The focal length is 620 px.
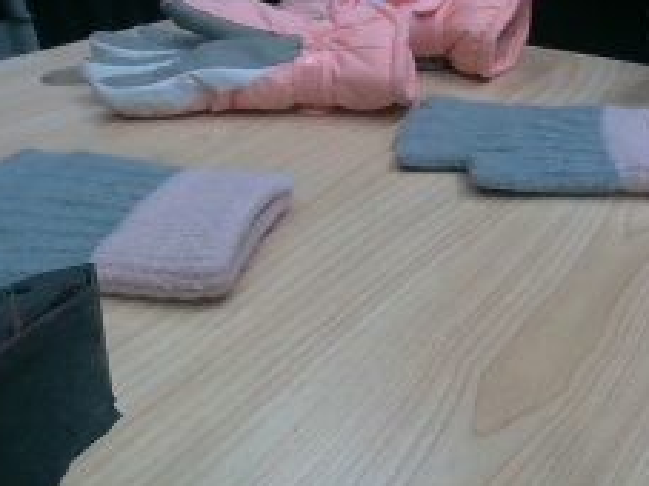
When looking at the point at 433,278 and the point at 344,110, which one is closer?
the point at 433,278

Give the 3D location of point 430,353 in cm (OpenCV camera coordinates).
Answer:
(3.3, 3.4, 19.1)

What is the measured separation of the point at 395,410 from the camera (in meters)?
0.172

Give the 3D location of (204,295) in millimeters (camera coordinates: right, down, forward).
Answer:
(-41, 19, 217)

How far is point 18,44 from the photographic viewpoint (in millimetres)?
1585

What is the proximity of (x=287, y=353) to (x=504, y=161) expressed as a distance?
150 mm

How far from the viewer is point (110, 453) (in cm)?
16.4

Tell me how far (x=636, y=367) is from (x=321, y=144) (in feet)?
0.660

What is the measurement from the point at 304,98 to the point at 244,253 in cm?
15.7

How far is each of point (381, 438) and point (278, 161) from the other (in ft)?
0.604

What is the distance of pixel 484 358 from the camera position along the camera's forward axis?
0.188 meters

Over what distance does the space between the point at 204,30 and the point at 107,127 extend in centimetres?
8.8

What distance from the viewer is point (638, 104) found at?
1.220 feet

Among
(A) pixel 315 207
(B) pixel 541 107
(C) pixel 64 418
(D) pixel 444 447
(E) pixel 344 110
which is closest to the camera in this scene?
(C) pixel 64 418

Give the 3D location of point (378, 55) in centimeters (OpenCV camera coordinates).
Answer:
(3.0, -10.2, 34.2)

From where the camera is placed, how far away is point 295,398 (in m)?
0.177

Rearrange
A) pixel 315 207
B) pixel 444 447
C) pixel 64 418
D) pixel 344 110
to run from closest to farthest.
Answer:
pixel 64 418, pixel 444 447, pixel 315 207, pixel 344 110

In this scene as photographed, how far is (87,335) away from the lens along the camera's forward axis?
8.5cm

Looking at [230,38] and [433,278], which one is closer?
[433,278]

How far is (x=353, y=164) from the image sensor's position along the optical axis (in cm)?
31.2

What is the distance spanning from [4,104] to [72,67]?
8.1 cm

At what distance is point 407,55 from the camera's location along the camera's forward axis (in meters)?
0.345

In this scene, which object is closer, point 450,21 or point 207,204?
point 207,204
